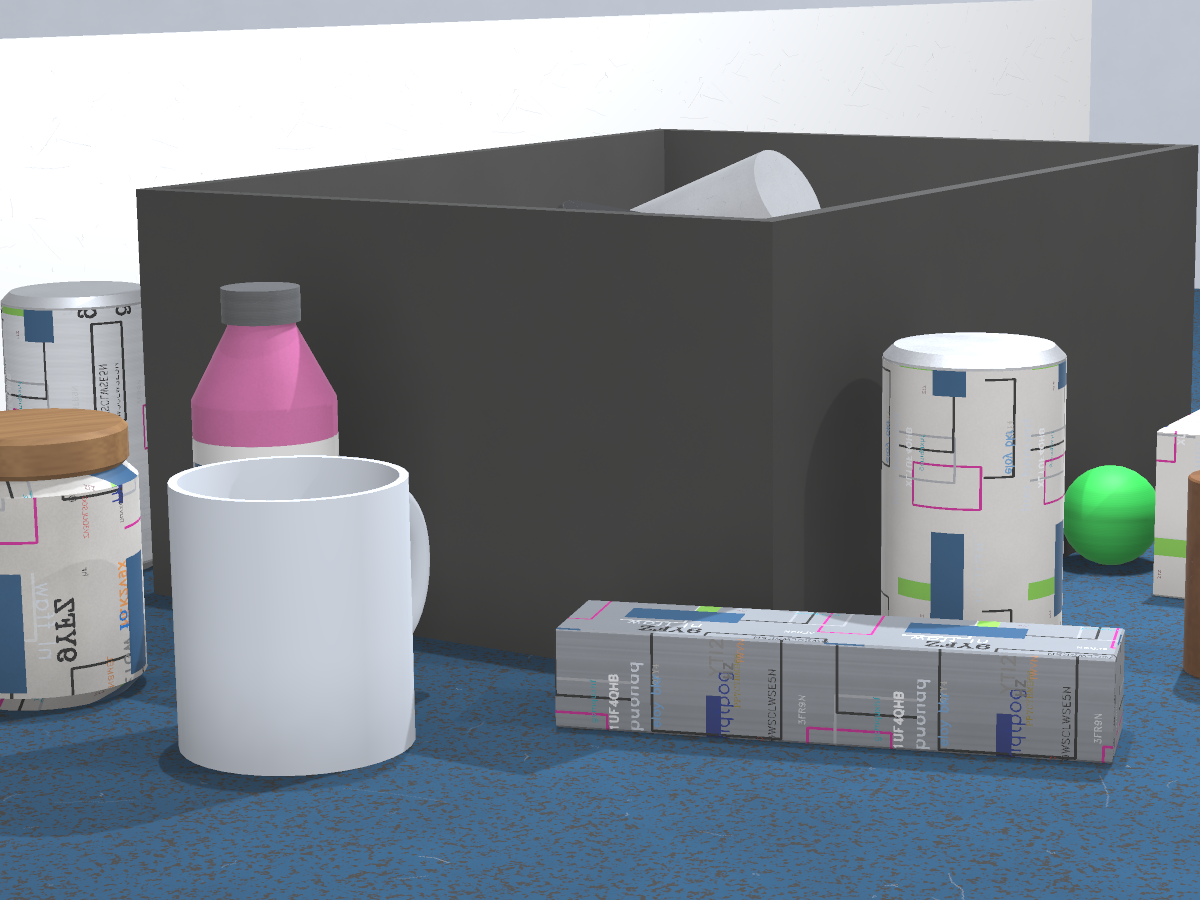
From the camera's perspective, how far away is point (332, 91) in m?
1.59

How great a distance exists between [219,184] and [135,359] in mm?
86

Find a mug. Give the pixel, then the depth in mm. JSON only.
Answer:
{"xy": [295, 612], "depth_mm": 862}

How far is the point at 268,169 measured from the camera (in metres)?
1.56

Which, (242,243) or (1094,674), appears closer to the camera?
(1094,674)

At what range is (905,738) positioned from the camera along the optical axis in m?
0.89

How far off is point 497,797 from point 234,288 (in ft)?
0.84

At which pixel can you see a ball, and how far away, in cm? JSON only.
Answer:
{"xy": [1110, 515], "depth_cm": 113.0}

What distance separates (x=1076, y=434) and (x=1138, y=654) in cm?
18.1

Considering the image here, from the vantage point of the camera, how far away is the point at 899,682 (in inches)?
34.90

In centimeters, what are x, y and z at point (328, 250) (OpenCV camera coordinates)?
(-10.6, -7.8, 104.1)

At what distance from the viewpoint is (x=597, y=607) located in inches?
37.13

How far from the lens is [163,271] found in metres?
1.09

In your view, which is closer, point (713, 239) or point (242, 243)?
point (713, 239)

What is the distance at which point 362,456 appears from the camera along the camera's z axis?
104.8 cm

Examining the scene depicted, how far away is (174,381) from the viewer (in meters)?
1.10

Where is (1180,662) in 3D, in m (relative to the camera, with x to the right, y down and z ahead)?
(0.216, 0.079, 0.995)

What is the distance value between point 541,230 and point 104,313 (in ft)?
0.79

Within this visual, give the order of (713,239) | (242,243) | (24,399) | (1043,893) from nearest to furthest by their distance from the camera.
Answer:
(1043,893)
(713,239)
(242,243)
(24,399)
